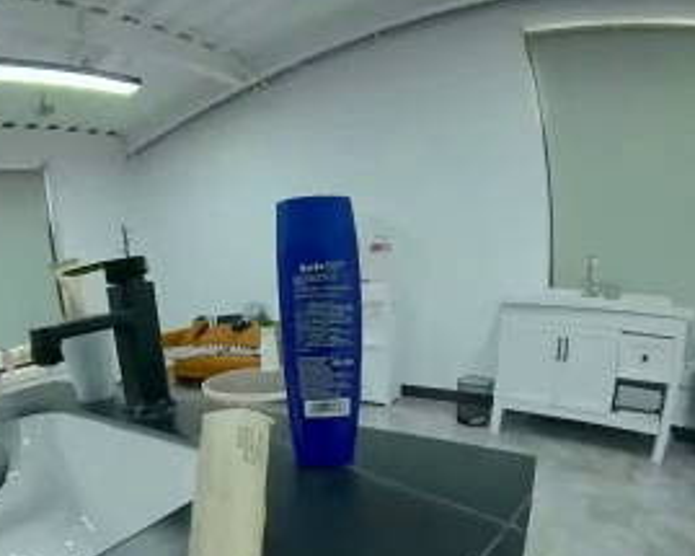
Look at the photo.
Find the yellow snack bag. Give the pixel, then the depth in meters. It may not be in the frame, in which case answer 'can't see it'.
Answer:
can't see it
